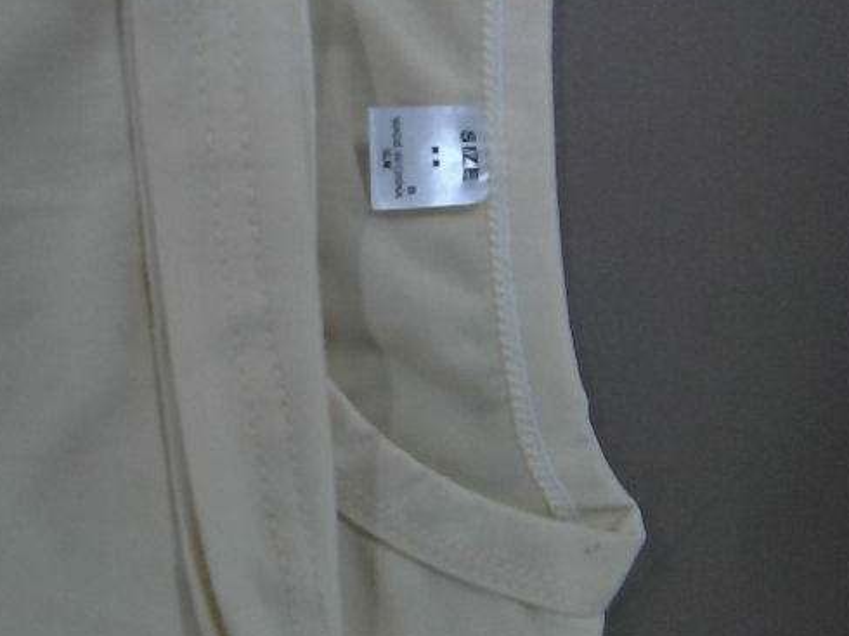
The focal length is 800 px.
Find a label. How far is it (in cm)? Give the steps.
Pixel: (427, 148)
Edge pixels: (371, 159), (486, 155)
Apparent size = √((486 - 371)² + (159 - 155)²) = 115 px
Physical size ≈ 2.5 cm
Depth = focal length · physical size / apparent size = 800 · 2.5 / 115 = 17.4 cm
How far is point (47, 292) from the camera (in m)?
0.152
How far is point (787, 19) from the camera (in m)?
0.181
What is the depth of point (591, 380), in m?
0.176
